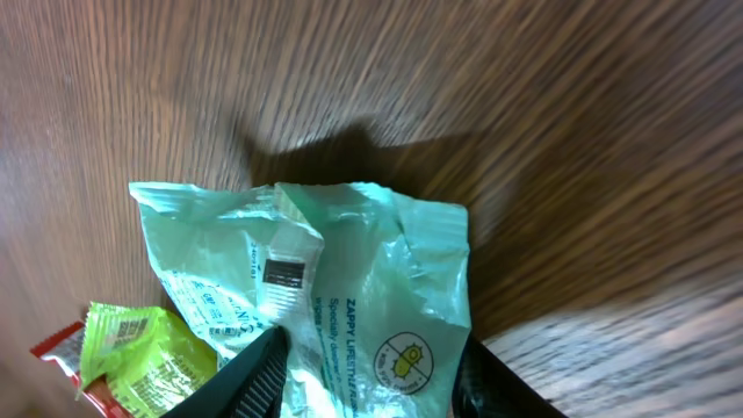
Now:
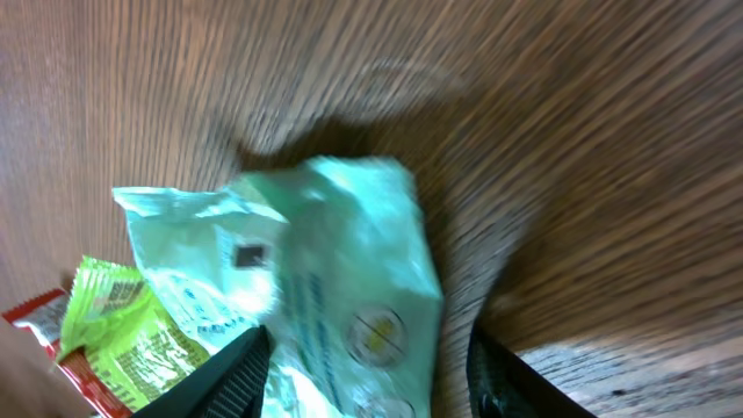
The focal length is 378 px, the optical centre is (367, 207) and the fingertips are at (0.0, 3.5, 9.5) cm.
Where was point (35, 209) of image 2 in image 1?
[51, 253]
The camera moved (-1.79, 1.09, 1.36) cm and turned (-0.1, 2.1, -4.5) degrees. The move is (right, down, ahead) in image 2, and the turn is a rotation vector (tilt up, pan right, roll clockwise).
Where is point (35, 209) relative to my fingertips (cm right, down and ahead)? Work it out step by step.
Match in image 1: (51, 253)
Lens distortion: small
Corrected for the turn = (51, 253) rotated by (0.1, -2.1, 4.5) degrees = (24, 228)
Shift in y = 228 - 209 = 19 px
Pixels from centre = 228 - 207 = 21 px
Depth = (focal length * move down - pixels from centre * move ahead) / shift = (378 * 1.09 - 21 * 1.36) / 19 = (412.02 - 28.56) / 19 = 383.46 / 19 = 20.2 cm
Right of the camera ~ -18.0 cm
Down from the camera ~ 0.1 cm
Offset = (right, down, depth) - fingertips = (-18.0, 0.1, 20.2) - (0.0, 3.5, 9.5) = (-18.0, -3.4, 10.7) cm
Between the fingers? no
